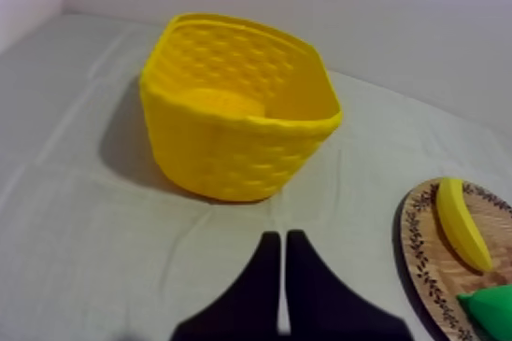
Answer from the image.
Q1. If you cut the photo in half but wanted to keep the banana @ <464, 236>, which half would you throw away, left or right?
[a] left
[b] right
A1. a

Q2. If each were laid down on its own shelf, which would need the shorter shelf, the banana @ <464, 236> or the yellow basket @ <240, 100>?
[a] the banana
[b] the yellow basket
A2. a

